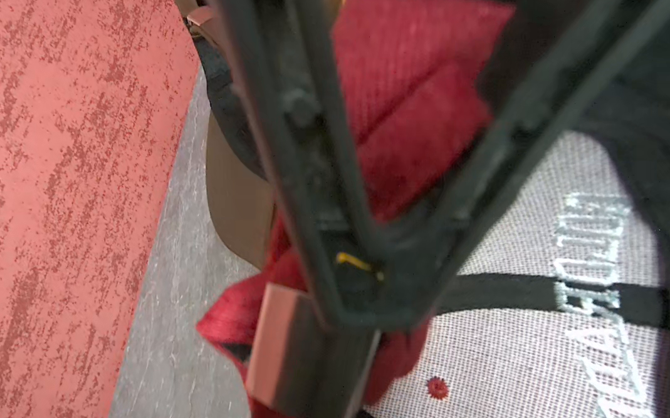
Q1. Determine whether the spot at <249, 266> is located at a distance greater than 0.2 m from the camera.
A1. yes

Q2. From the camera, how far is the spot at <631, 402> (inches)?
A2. 5.7 in

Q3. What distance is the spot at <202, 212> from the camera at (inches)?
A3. 19.1 in

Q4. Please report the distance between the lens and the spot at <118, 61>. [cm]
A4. 51.3 cm

